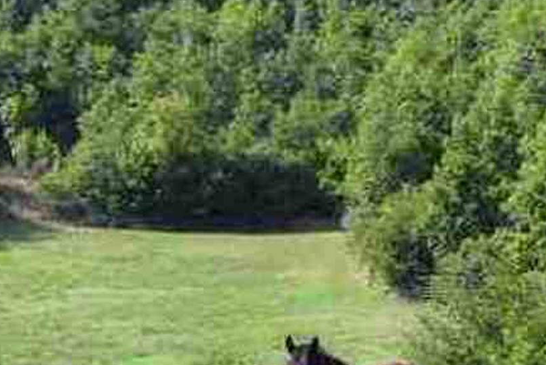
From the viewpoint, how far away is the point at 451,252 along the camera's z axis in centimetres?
5756

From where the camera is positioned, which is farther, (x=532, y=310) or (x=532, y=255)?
(x=532, y=255)

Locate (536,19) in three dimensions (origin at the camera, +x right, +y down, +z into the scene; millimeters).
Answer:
(16410, -10148, 78851)

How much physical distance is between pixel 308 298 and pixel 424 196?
8.98 meters

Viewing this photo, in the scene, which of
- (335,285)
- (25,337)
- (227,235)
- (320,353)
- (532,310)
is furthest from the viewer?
(227,235)

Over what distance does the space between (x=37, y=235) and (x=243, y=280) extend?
14947mm

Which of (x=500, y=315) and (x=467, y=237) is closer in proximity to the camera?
(x=500, y=315)

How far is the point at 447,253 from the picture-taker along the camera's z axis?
189 ft

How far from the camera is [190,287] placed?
59.7 m

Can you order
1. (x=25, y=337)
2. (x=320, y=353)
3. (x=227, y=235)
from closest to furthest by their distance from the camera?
(x=320, y=353)
(x=25, y=337)
(x=227, y=235)

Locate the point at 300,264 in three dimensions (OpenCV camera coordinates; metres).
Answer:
(1.45, 4.32, 65.85)

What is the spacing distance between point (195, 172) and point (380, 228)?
22.1 m

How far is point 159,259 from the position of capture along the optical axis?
65805mm

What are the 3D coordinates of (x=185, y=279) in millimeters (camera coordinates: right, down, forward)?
(-4256, 4759, 61490)

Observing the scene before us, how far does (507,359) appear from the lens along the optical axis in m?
37.2

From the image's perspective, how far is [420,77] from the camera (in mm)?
77608

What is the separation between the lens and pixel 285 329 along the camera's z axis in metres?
50.9

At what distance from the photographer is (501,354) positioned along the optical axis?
123ft

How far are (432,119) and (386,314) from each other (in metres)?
22.1

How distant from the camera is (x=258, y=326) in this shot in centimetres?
5161

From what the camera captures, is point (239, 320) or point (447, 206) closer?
point (239, 320)

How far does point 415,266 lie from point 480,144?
10024 mm

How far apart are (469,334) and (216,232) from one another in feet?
133
